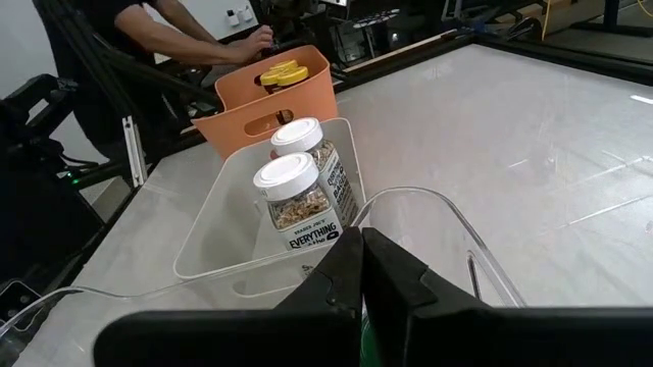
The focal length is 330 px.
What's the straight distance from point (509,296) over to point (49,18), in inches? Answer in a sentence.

A straight line from point (509,296) to point (49,18) would be 33.5 inches long.

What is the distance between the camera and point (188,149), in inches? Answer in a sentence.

The z-distance from the camera to point (188,149) is 28.2 inches.

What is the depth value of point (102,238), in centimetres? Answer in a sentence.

The distance between the lens and point (102,238) is 50.2 centimetres.

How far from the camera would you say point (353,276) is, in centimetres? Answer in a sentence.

Looking through the camera, point (353,276) is about 7.1 centimetres away.

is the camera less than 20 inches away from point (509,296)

Yes

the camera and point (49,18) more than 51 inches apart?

No

